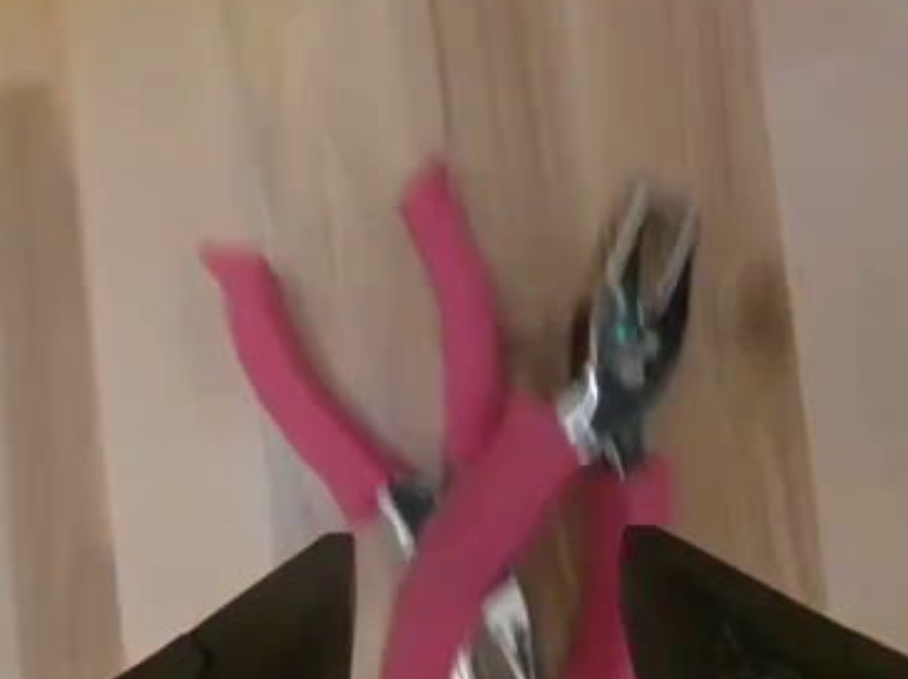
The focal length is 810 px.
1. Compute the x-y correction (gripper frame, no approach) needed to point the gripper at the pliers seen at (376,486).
22 mm left; 25 mm down
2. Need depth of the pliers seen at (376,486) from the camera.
roughly 194 mm
